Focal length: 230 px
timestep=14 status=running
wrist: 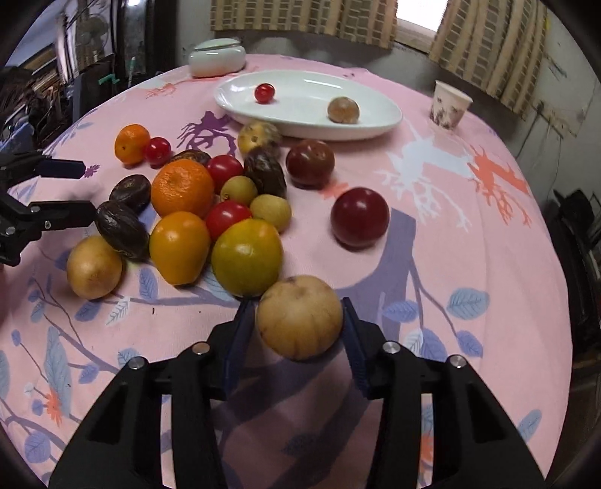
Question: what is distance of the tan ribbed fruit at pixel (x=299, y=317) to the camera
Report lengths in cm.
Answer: Approx. 9.4 centimetres

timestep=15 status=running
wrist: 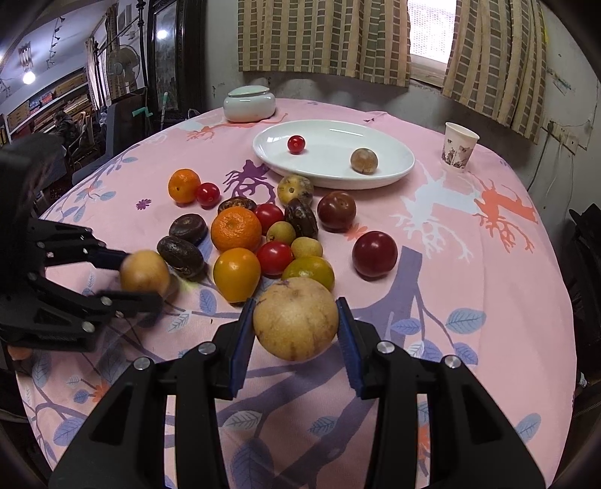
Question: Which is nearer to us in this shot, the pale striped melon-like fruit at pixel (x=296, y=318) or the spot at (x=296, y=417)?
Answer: The pale striped melon-like fruit at pixel (x=296, y=318)

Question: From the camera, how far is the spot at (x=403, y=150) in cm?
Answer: Approx. 33.8 centimetres

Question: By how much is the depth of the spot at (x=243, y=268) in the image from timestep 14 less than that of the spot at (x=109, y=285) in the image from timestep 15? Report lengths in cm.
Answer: 7.0 centimetres

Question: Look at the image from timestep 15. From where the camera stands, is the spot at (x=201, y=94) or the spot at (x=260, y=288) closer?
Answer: The spot at (x=260, y=288)

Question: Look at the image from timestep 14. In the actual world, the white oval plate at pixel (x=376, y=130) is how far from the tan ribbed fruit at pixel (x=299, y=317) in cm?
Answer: Approx. 20.1 centimetres

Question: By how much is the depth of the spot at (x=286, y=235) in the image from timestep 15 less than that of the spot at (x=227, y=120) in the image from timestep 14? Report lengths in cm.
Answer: 4.4 centimetres

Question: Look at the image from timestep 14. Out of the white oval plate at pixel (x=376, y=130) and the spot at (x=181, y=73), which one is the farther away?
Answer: The spot at (x=181, y=73)

